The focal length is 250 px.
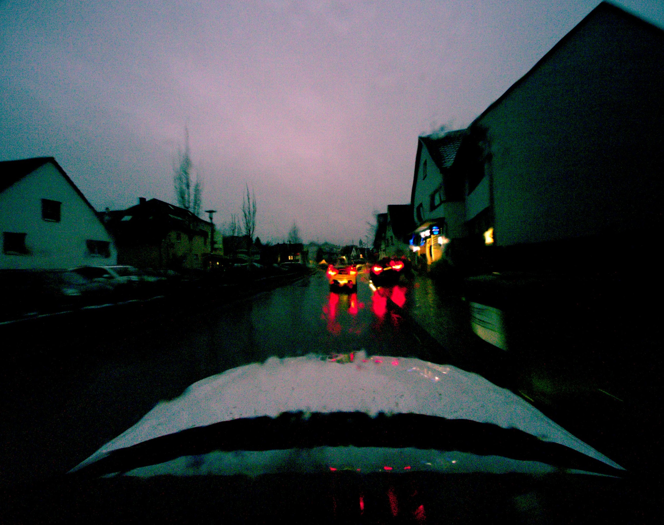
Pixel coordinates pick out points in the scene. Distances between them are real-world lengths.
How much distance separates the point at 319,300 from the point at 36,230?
2028cm

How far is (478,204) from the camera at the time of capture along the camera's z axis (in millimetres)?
11683

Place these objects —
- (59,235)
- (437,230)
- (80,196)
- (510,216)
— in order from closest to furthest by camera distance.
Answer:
(510,216) → (437,230) → (59,235) → (80,196)

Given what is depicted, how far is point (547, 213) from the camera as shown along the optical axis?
9066mm

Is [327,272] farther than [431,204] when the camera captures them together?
No

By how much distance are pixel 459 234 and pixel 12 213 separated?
2708 centimetres

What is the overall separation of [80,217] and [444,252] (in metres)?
26.4

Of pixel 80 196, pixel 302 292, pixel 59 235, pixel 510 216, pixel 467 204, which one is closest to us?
pixel 510 216

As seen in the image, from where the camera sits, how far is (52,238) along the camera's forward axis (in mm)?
17126

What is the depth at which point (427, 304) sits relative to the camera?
8366mm

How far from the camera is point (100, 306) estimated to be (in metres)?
5.77

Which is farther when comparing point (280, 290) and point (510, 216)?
point (280, 290)

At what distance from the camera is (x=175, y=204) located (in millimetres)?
10505

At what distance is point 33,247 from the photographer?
16.1 meters

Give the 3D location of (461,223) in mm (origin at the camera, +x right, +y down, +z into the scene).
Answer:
(7257, -2127, 14475)

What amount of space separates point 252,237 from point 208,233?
302cm

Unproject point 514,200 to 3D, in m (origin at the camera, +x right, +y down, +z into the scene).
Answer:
(6.67, -2.25, 9.31)

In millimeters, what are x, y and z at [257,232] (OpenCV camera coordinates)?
(-5412, -1909, 16899)

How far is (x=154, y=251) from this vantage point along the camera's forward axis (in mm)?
29645

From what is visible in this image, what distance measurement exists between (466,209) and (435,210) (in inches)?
101

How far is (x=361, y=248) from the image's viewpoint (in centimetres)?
7740

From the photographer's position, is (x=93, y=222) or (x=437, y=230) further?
(x=93, y=222)

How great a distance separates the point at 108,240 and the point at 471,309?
2747cm
